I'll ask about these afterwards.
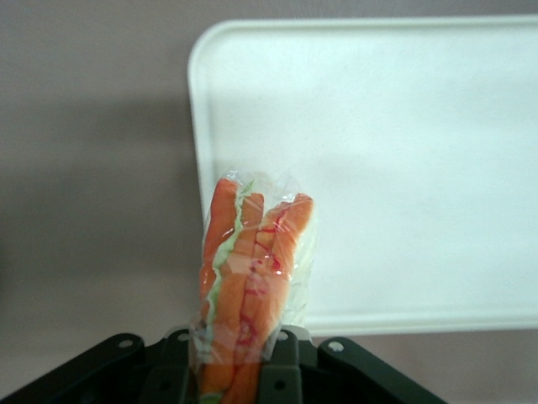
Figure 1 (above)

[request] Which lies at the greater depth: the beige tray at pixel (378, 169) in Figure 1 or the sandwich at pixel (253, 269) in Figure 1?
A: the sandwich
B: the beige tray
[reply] B
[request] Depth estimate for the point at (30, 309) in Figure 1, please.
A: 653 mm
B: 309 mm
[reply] B
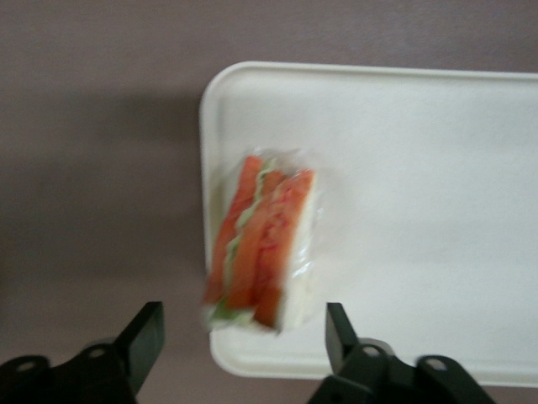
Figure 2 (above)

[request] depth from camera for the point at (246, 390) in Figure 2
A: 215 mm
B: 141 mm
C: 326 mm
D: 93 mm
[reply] C
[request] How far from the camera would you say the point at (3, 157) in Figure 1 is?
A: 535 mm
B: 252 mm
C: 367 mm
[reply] B
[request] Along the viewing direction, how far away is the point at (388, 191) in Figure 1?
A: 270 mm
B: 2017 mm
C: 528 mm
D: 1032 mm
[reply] A
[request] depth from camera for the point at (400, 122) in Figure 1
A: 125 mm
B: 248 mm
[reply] B
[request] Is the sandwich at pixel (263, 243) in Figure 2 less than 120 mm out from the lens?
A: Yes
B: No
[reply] B
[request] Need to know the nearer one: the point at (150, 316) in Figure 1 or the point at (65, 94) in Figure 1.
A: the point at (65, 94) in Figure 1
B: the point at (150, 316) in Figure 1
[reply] A
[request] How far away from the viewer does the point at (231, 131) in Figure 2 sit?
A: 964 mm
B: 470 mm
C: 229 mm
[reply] C
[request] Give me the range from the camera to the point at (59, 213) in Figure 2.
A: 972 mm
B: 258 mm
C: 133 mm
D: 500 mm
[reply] B
